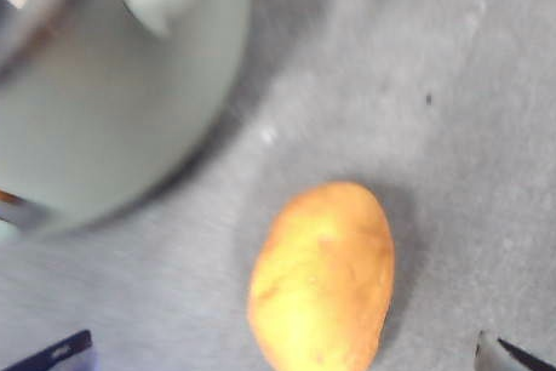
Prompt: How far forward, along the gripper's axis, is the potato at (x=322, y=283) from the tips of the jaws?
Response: 8.8 cm

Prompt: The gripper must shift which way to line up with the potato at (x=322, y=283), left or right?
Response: right

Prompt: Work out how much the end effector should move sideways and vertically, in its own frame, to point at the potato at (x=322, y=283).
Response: right by 1.5 cm, then down by 2.6 cm

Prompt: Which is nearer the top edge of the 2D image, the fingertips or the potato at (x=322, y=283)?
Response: the potato at (x=322, y=283)

